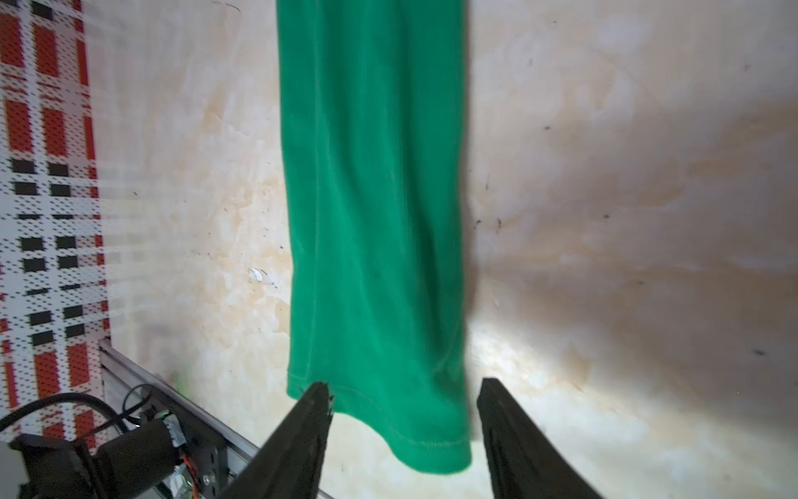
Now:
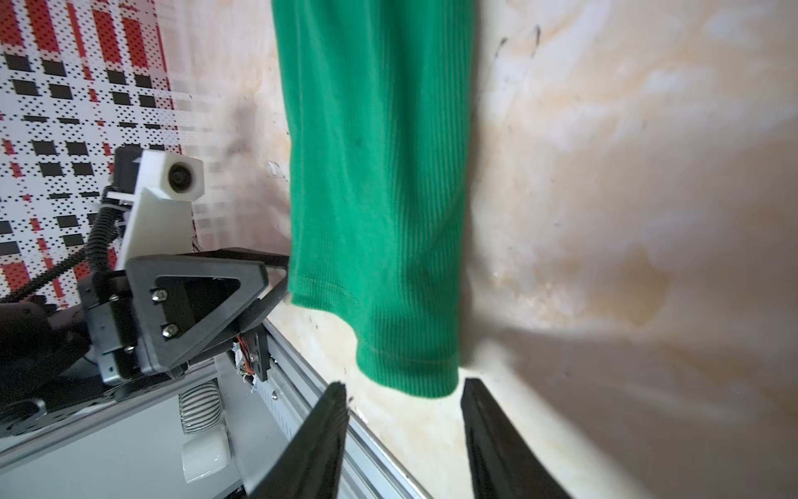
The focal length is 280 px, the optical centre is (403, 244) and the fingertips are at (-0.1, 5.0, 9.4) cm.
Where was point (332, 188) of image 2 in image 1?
[349, 305]
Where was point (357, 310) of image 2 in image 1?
[375, 408]
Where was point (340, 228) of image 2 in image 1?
[352, 338]
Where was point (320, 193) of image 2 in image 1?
[332, 309]
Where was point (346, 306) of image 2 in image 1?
[359, 405]
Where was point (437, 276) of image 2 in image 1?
[455, 376]
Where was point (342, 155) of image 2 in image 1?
[359, 282]
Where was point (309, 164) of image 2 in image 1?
[322, 285]
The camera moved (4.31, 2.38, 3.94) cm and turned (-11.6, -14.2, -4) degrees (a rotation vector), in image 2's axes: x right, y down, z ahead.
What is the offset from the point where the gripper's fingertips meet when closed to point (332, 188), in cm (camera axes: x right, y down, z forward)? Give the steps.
Same point in image 1: (349, 305)
Lens distortion: small
With the camera's turn undone = (349, 305) rotated by (11.6, 14.2, 4) degrees = (418, 245)
Parallax in x = 418 - 332 = 86 px
Pixels from centre = 418 - 403 = 15 px
Depth = (focal length * move right - pixels from centre * move ahead) / parallax = (280 * 4.31 - 15 * 3.94) / 86 = (1206.8 - 59.1) / 86 = 1147.7 / 86 = 13.3 cm
Right of the camera ~ -3.4 cm
Down from the camera ~ -2.5 cm
Offset = (right, down, depth) - fingertips = (-3.4, -2.5, 13.3) - (-0.1, 5.0, 9.4) = (-3.3, -7.5, 3.9) cm
Between the fingers? no
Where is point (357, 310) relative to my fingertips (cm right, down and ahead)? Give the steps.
Same point in image 1: (375, 408)
Lens distortion: small
With the camera's turn undone = (375, 408) rotated by (11.6, 14.2, 4) degrees = (436, 339)
Parallax in x = 436 - 357 = 79 px
Pixels from centre = 436 - 403 = 33 px
Depth = (focal length * move right - pixels from centre * move ahead) / parallax = (280 * 4.31 - 33 * 3.94) / 79 = (1206.8 - 130.02) / 79 = 1076.78 / 79 = 13.6 cm
Right of the camera ~ -2.3 cm
Down from the camera ~ 3.0 cm
Offset = (right, down, depth) - fingertips = (-2.3, 3.0, 13.6) - (-0.1, 5.0, 9.4) = (-2.2, -2.0, 4.2) cm
Between the fingers? no
